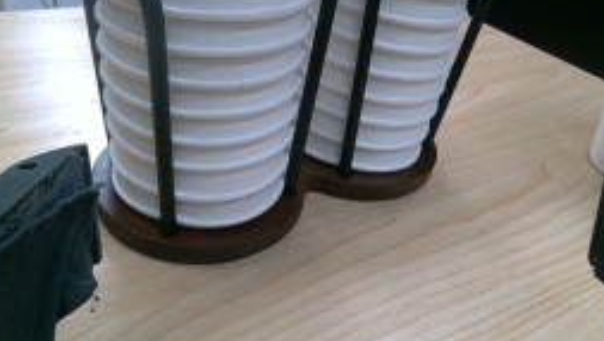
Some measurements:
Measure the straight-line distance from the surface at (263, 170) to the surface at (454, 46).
About 0.121 metres
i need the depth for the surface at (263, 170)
About 0.230 metres
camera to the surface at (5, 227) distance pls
About 0.069 metres
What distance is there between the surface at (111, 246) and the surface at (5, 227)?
About 0.170 metres
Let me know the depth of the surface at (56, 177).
About 0.081 metres
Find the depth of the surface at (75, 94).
About 0.333 metres
